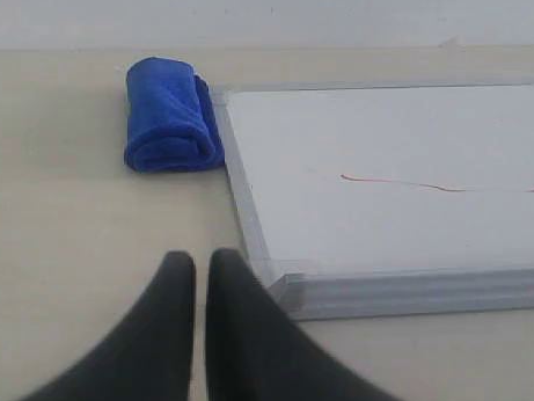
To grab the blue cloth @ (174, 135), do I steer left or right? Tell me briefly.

Left for the blue cloth.

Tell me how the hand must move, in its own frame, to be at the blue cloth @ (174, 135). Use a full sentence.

It's 2.5 cm to the left, 6.2 cm down and 32.6 cm forward in the gripper's frame.

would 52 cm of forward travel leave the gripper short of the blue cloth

No.

